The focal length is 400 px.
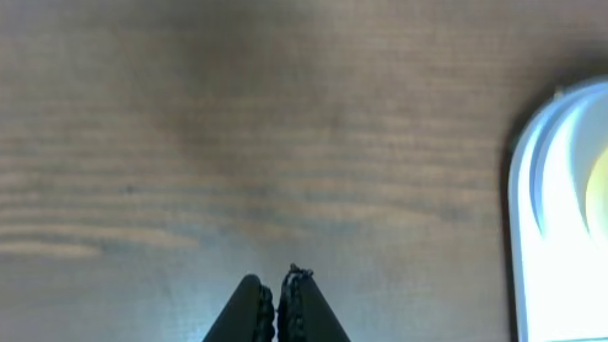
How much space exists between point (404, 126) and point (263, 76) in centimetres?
10.1

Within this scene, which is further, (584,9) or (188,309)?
(584,9)

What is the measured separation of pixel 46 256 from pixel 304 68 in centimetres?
20.2

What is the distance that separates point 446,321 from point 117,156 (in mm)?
238

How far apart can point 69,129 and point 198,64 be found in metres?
0.092

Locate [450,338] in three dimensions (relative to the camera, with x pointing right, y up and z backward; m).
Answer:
(0.095, -0.109, -0.269)

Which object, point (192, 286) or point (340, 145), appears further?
point (340, 145)

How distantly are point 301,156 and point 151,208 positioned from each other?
0.332ft

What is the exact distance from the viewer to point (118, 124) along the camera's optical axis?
24.7cm

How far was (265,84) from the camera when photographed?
26.4 cm

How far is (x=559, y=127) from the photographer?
254mm

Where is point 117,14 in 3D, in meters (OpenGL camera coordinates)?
(-0.124, 0.104, -0.252)

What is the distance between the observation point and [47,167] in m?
0.239

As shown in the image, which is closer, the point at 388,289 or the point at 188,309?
the point at 188,309

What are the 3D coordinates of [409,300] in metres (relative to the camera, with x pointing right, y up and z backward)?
(0.068, -0.084, -0.267)

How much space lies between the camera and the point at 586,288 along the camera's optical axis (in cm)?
26.0

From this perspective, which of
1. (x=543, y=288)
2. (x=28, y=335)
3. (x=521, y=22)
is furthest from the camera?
(x=521, y=22)

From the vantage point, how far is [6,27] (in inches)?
9.50

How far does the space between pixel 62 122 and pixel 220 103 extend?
10.1 cm

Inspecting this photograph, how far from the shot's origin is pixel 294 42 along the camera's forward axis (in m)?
0.269

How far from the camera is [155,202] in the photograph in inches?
9.73

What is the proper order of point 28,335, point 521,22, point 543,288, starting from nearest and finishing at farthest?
point 28,335
point 543,288
point 521,22

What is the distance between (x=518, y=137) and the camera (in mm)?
287
